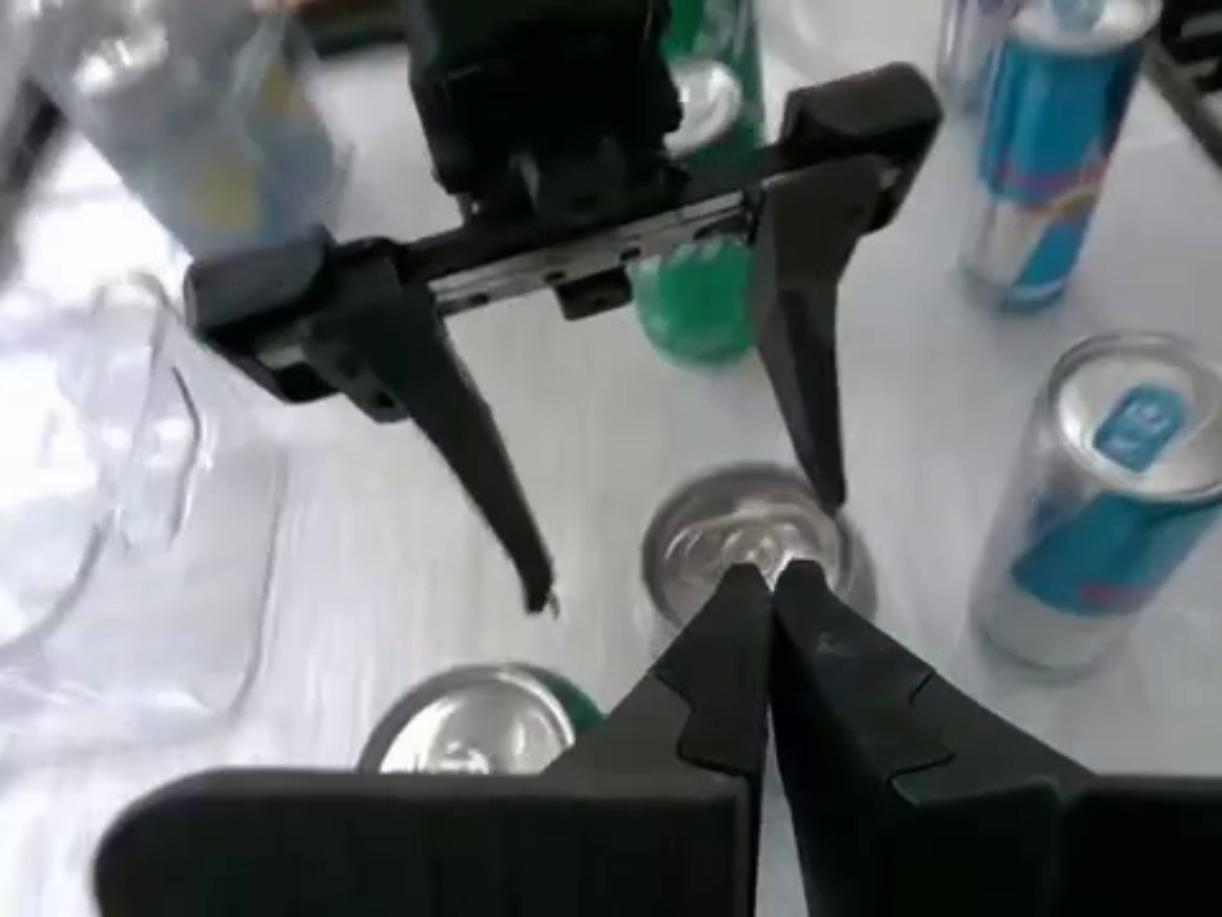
Question: Farther one, the silver can at x=1136, y=459 or the silver-and-blue can at x=1075, y=42?
Answer: The silver-and-blue can.

Question: Looking at the silver can at x=1136, y=459, how wide is it?
Answer: 4.9 cm.

Question: From the camera, how far is the green can at x=696, y=281?
Answer: 34.9 cm.

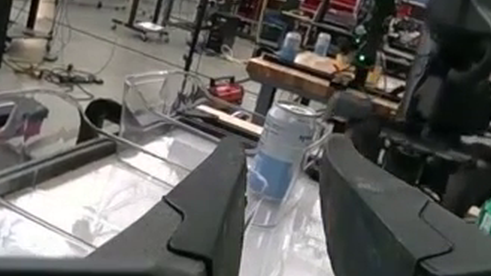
Question: From the camera, how far is the silver-and-blue can at x=287, y=139?
Answer: 55.4 cm.

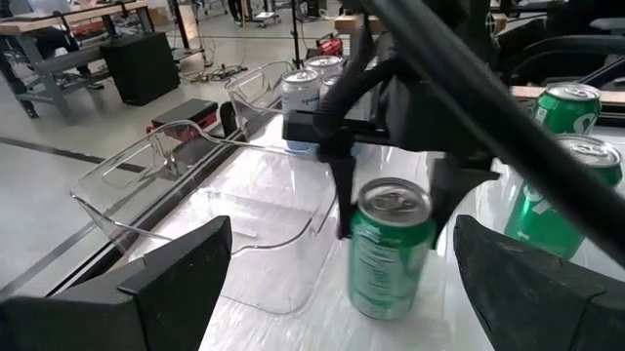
Question: From the camera, how far is the green can at x=394, y=227?
Answer: 21.1 cm.

